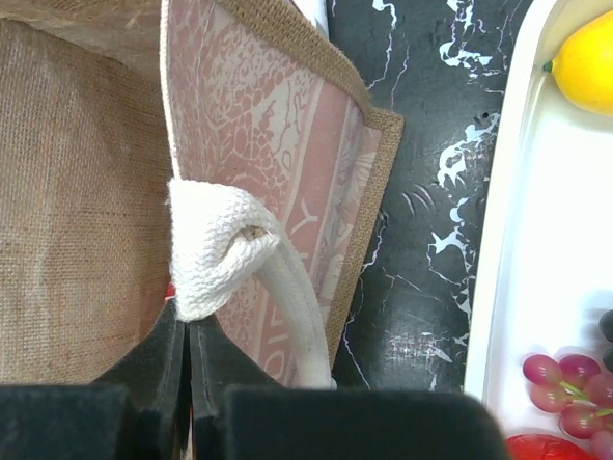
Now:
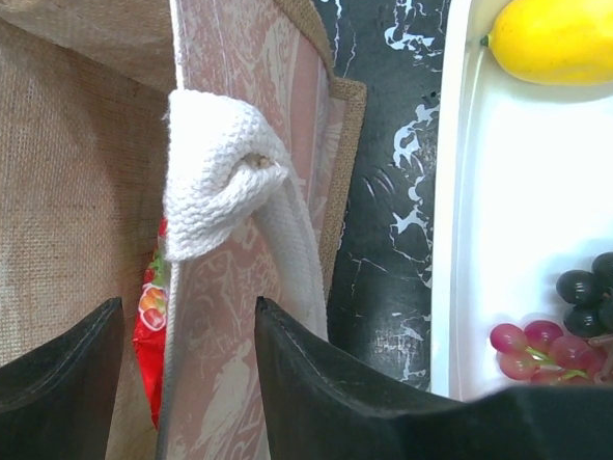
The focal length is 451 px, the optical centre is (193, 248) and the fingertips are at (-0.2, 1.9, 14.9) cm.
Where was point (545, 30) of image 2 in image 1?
out of view
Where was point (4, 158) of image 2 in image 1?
[46, 164]
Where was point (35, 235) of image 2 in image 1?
[70, 239]
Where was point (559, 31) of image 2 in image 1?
out of view
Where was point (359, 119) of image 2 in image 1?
[393, 151]
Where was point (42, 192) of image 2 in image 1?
[78, 199]
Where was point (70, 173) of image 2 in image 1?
[104, 182]
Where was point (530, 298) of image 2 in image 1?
[569, 331]
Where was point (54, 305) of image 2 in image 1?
[81, 305]
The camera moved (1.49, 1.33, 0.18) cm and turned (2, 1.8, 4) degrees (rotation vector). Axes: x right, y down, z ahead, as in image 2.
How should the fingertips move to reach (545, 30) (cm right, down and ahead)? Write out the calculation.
In image 1: out of view, so can't triangulate
Depth ≈ 22.6 cm
Right of the camera ≈ 17.9 cm
Down from the camera ≈ -11.1 cm
From the fingertips = (right, down, depth) - fingertips = (17.9, -11.1, 22.6) - (-0.2, 1.9, 14.9) = (18.1, -13.0, 7.7) cm
If I closed now, would that point be between the fingertips? no
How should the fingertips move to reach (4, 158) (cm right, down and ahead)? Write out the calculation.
In image 1: (46, 164)
Lens distortion: small
Without the rotation = (46, 164) rotated by (-2, -1.8, -4) degrees = (26, 190)
Shift in y = 190 - 158 = 32 px
Pixels from centre = 190 - 248 = -58 px
Depth = (focal length × move down - pixels from centre × move ahead) / shift = (451 × 1.33 - (-58) × 0.18) / 32 = (599.83 - (-10.44)) / 32 = 610.27 / 32 = 19.1 cm
Right of the camera = (x - centre x) × depth / focal length = (4 - 193) × 19.1 / 451 = -8.0 cm
Down from the camera = (y - centre y) × depth / focal length = (158 - 248) × 19.1 / 451 = -3.8 cm
From the fingertips = (right, down, depth) - fingertips = (-8.0, -3.8, 19.1) - (-0.2, 1.9, 14.9) = (-7.8, -5.7, 4.2) cm
If I closed now, would that point be between the fingertips? no
